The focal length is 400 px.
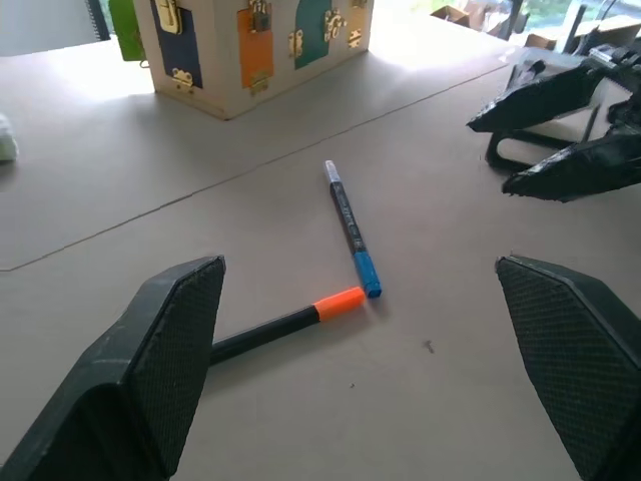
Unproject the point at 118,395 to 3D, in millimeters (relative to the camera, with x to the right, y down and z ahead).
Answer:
(-29, 22, 57)

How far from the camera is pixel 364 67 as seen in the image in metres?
0.506

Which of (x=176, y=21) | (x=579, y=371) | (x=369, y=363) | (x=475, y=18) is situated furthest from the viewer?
(x=475, y=18)

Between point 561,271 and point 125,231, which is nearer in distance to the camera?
point 561,271

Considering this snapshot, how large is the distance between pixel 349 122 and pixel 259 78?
3.87 inches

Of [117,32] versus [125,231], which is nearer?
[125,231]

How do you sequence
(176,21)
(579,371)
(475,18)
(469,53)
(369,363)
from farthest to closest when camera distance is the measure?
(475,18)
(469,53)
(176,21)
(369,363)
(579,371)

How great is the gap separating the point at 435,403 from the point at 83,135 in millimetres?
349

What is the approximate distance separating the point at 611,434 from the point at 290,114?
0.378 metres

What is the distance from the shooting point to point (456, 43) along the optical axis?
605mm

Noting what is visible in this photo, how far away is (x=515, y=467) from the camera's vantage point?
0.170 m

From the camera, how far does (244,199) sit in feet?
0.960

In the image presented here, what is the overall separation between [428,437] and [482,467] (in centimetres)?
2.5

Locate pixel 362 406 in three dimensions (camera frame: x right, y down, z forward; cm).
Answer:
(2.0, 7.8, 18.7)

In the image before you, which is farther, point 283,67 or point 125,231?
point 283,67

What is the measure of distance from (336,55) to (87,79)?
286 millimetres

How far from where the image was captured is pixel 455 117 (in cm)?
42.5

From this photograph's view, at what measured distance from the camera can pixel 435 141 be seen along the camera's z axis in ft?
1.253

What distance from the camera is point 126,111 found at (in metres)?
0.377

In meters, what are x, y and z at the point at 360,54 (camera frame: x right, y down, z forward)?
(0.055, -0.257, 0.537)

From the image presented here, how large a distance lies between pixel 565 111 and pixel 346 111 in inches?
7.95

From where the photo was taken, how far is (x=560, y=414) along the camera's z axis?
7.4 cm

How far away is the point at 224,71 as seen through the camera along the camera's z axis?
0.355m
